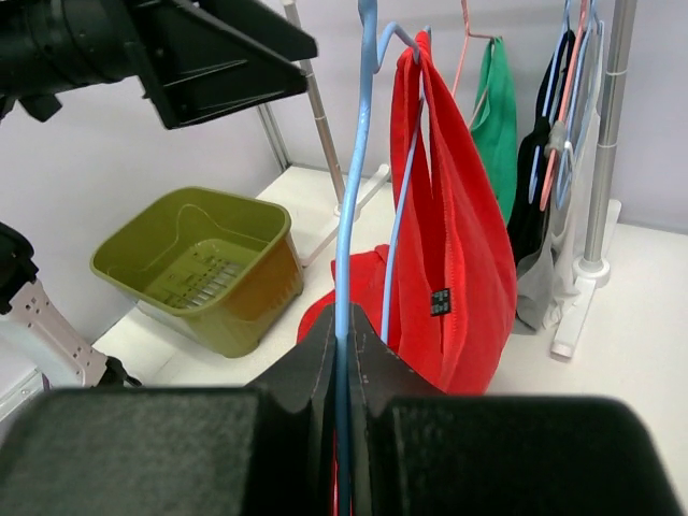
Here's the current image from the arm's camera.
Measured from the camera, the spot at <247, 148> is 117 cm away.
From where the picture was taken, the spot at <513, 130> is about 68 cm away.
Straight-line distance, the spot at <176, 151> to the spot at <170, 319>: 46 cm.
Along the camera's viewing axis, the spot at <578, 251> is 71 cm out.
In this image, the spot at <333, 90> is behind the spot at <170, 319> by roughly 26 cm.
